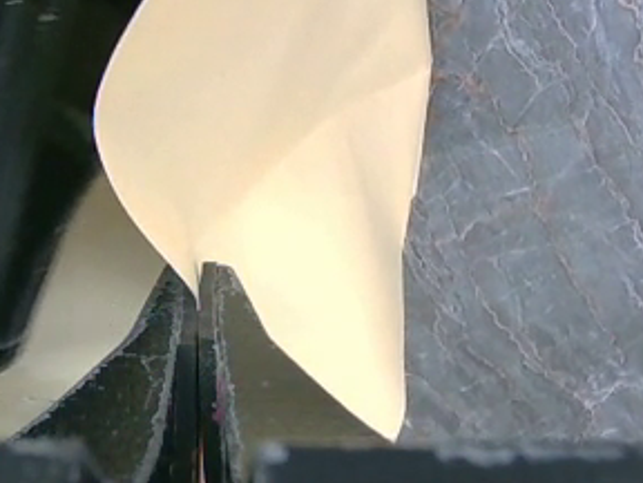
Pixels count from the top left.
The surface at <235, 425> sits 8 centimeters from the camera.
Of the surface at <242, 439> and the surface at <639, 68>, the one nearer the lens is the surface at <242, 439>.
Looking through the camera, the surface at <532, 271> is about 38 centimeters away.
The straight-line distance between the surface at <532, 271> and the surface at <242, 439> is 32 centimeters.
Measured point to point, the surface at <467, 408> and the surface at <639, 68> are 16 centimeters apart.
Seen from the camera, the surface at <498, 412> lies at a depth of 39 centimeters.
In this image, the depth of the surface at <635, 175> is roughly 38 centimeters.
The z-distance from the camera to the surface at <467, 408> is 39 centimeters.
